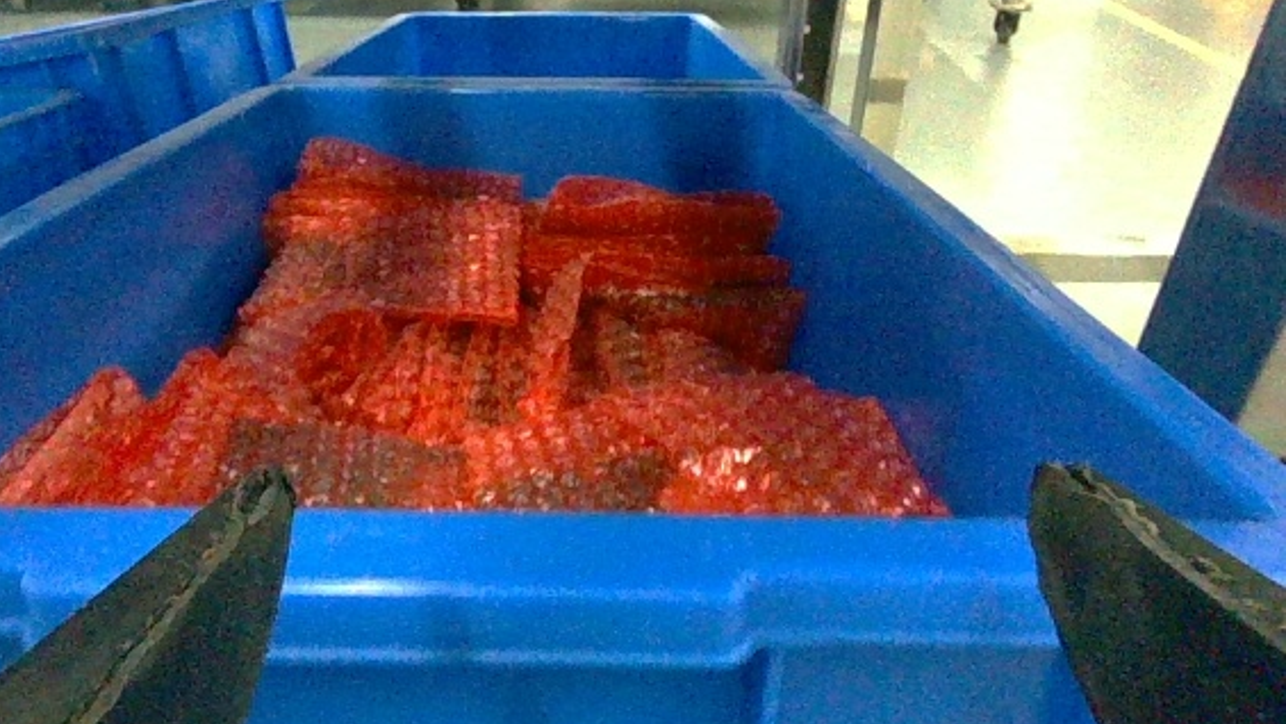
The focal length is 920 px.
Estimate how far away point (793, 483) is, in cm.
29.6
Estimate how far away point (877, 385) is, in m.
0.387
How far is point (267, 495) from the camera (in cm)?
9.2
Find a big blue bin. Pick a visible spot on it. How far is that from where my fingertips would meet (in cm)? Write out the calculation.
Where the fingertips would meet: at (654, 506), depth ≈ 10.1 cm
Big blue bin: at (417, 46), depth ≈ 100.8 cm
Forward = object depth - fingertip depth = 100.8 - 10.1 = 90.7 cm
Right of the fingertips ≈ -18.1 cm
Down from the fingertips ≈ -30.2 cm
Straight-line distance = sqrt(forward^2 + right^2 + down^2) = sqrt(90.7^2 + (-18.1)^2 + (-30.2)^2) = 97.3 cm
